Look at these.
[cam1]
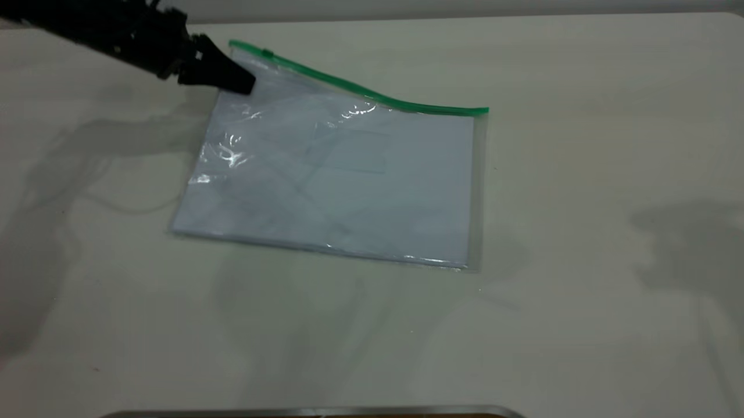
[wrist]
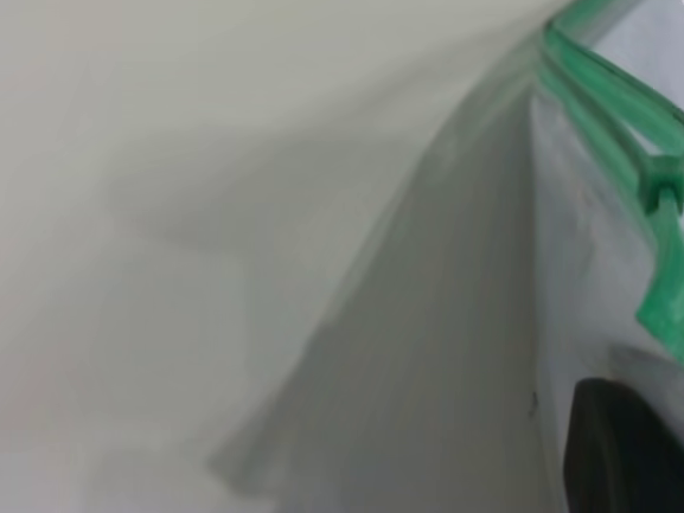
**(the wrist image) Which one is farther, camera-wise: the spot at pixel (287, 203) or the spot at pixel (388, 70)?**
the spot at pixel (388, 70)

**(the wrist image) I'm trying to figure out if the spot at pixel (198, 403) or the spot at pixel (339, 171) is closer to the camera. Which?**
the spot at pixel (198, 403)

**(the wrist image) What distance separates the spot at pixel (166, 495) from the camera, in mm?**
166 mm

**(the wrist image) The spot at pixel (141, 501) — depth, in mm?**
164 mm

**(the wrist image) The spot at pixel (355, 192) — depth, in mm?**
222 mm

